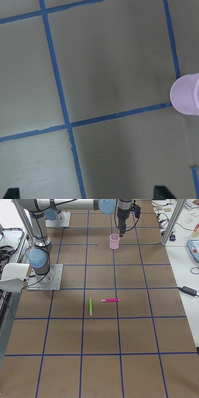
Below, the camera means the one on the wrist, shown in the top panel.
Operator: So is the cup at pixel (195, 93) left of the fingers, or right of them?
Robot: right
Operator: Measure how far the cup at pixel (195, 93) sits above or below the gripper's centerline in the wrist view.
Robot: 67 mm up
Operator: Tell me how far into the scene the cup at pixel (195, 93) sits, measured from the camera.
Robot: 353 mm
